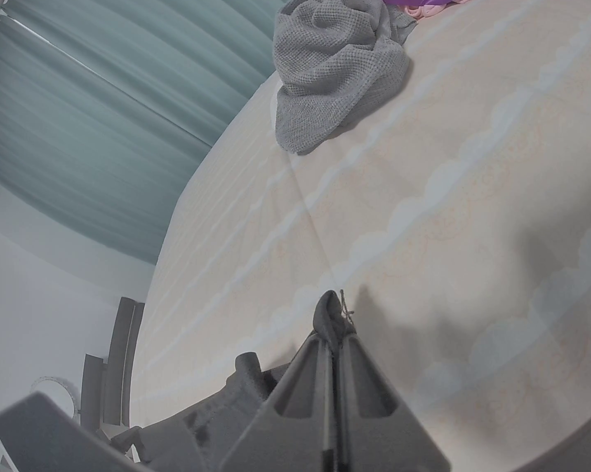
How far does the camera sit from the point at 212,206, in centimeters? The point at 212,206 has a depth from the camera of 45.3 cm.
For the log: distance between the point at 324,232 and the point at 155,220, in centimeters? The distance separating the point at 324,232 and the point at 155,220 is roughly 208.1 cm.
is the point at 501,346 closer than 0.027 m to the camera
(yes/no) no
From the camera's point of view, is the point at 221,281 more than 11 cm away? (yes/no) yes
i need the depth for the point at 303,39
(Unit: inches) The z-distance from the camera to the point at 303,39 is 6.1 in.
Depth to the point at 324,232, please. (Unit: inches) The point at 324,232 lies at roughly 6.1 in from the camera.
